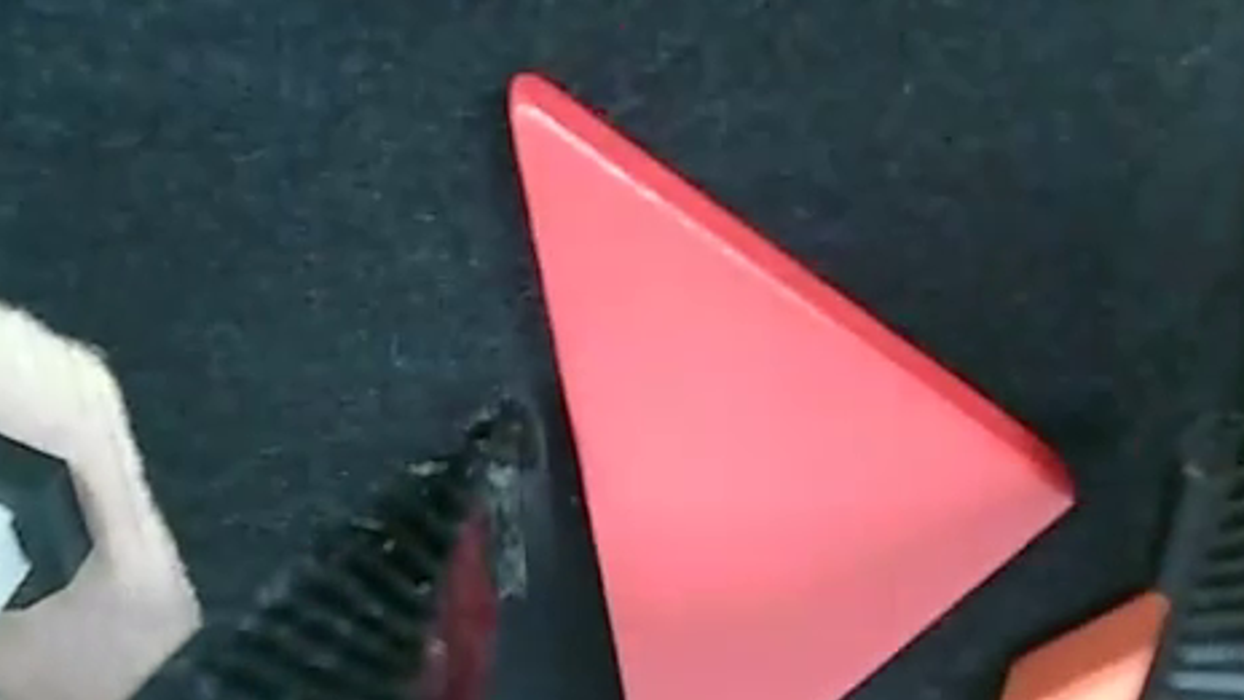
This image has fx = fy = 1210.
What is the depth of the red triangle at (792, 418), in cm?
12.3
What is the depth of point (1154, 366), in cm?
12.5
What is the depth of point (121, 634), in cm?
14.6
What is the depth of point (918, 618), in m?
0.134
